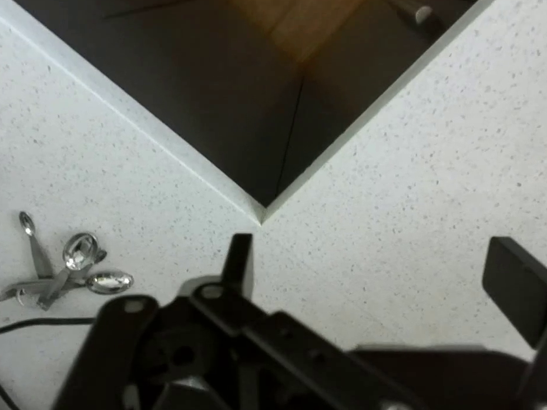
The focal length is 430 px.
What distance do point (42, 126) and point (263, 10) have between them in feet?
3.132

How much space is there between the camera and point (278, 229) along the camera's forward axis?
0.414 m

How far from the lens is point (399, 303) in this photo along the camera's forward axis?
0.440 meters

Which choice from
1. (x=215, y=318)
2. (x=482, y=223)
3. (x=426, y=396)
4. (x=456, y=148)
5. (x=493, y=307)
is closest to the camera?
(x=426, y=396)

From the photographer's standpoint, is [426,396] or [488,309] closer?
[426,396]

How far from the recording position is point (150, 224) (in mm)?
429

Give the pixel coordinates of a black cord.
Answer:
(25, 323)

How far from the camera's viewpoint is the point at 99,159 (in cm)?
40.1

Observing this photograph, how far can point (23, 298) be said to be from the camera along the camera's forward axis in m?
0.488

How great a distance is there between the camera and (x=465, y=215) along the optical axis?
381 millimetres

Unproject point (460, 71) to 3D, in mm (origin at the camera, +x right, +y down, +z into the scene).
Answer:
(143, -102, 325)

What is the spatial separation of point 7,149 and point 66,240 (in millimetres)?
104

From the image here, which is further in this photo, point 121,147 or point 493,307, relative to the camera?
point 493,307

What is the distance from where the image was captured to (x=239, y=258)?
0.137 meters

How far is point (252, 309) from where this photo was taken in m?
0.107

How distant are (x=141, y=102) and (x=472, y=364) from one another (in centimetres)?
41.8

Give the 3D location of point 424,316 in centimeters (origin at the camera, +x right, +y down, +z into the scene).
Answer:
(15.7, 11.6, 44.3)

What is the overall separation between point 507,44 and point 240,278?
29.6 centimetres
